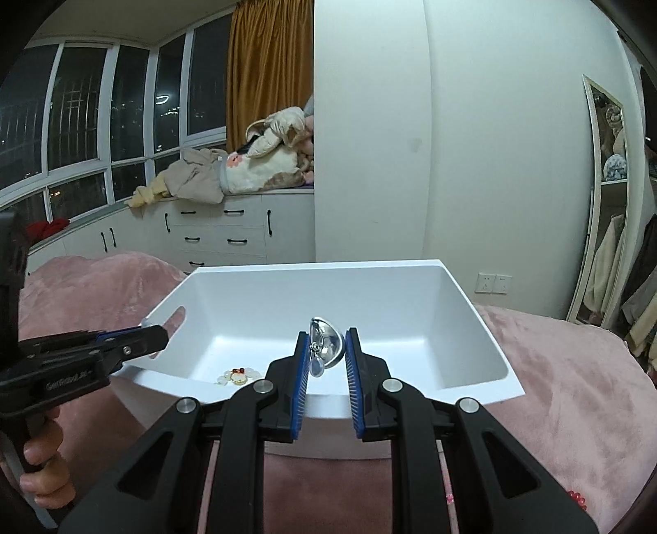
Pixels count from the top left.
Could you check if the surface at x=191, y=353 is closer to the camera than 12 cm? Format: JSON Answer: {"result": false}
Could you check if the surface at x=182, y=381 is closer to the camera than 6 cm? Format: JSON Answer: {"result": false}
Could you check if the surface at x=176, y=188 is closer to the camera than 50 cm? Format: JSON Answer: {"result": false}
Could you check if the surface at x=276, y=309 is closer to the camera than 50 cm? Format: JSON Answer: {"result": true}
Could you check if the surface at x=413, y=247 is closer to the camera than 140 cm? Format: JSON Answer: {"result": true}
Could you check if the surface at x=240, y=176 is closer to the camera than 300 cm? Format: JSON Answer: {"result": true}
